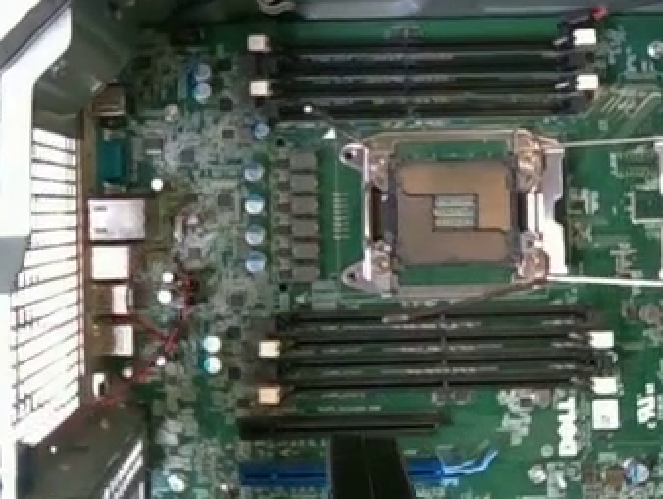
What's the range from the camera to the spot at (153, 264) in cm?
36.0 cm
Of the spot at (277, 166) and the spot at (114, 18), which lies nearer to the camera?
the spot at (114, 18)
Tell me the distance from the viewpoint to the spot at (644, 407). [cm]
37.1 cm
